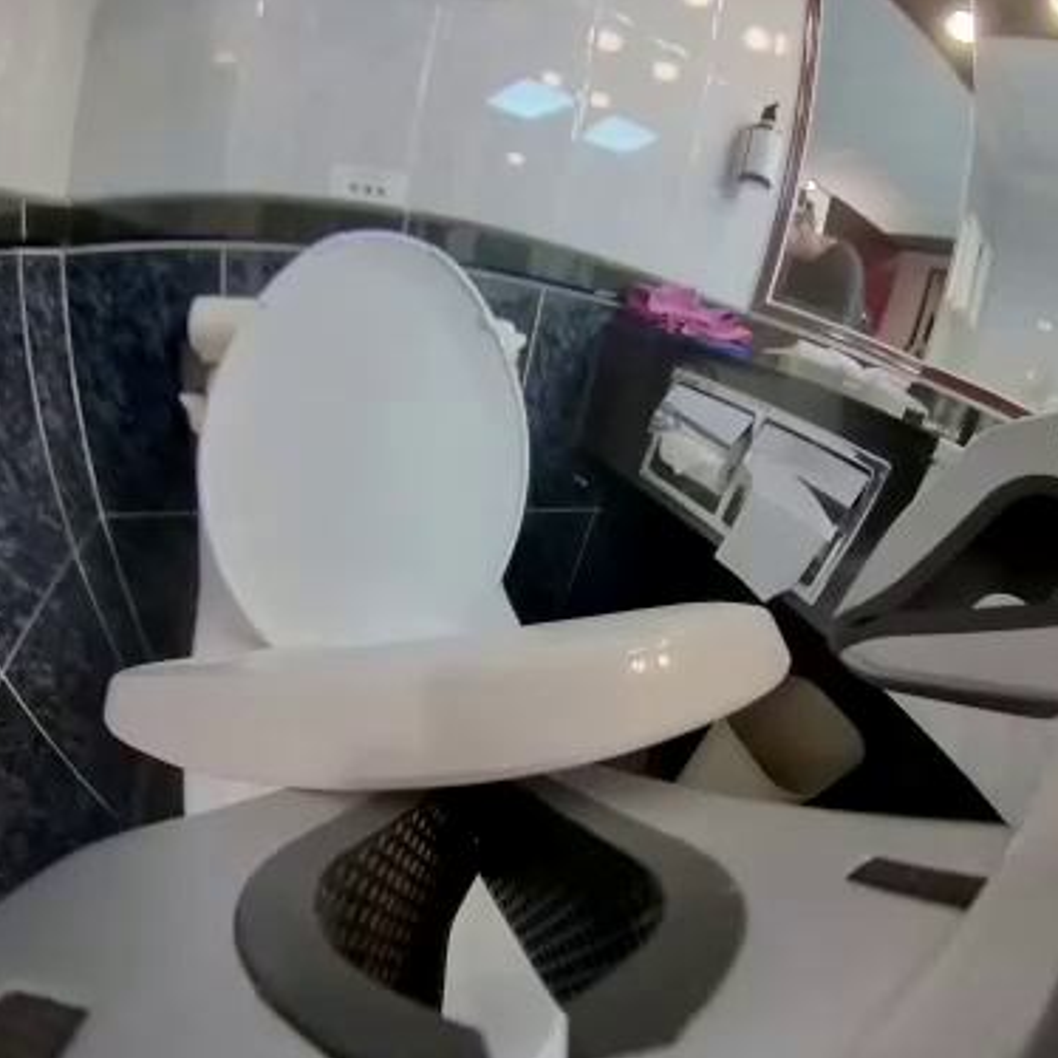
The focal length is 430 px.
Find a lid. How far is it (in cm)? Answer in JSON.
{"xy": [363, 459], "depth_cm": 44.0}
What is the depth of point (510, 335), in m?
0.582
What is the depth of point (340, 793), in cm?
8.3
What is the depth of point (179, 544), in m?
0.651
